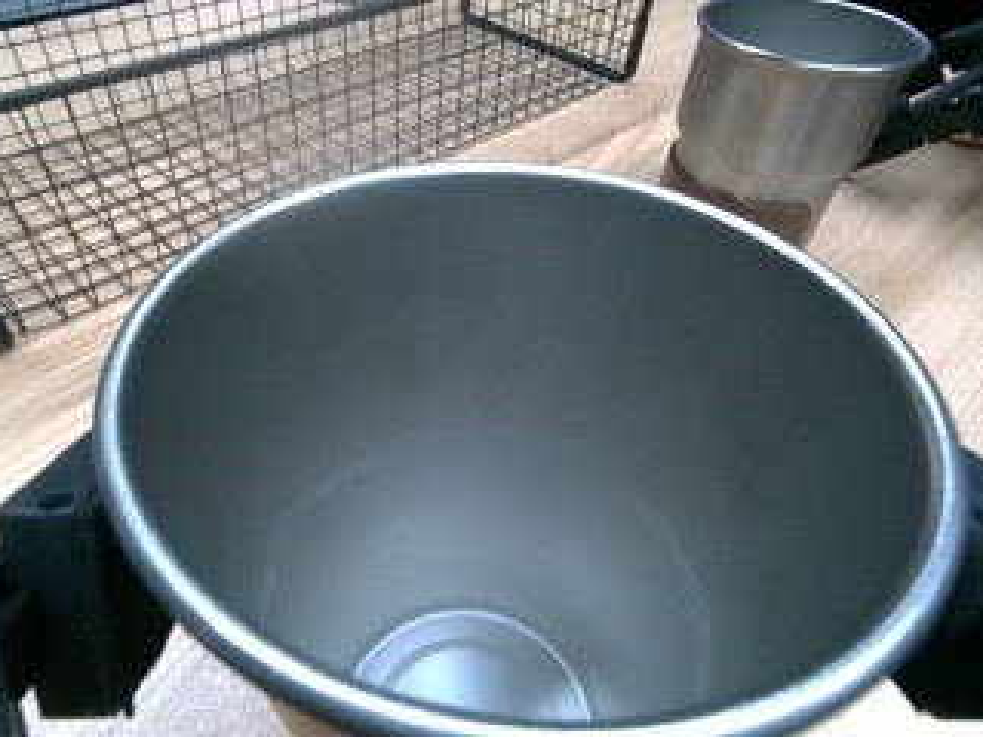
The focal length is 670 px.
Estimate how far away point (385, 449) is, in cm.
12.5
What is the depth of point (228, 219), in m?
0.288
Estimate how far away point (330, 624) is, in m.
0.123
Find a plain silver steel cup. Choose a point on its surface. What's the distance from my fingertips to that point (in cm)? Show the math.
Where the fingertips would meet: at (484, 413), depth ~ 11.4 cm
Plain silver steel cup: at (760, 115), depth ~ 23.1 cm
Ahead = object depth - fingertip depth = 23.1 - 11.4 = 11.7 cm
Right of the fingertips ~ 10.6 cm
Down from the fingertips ~ -9.6 cm
Distance = sqrt(ahead**2 + right**2 + down**2) = sqrt(11.7**2 + 10.6**2 + (-9.6)**2) = 18.5 cm
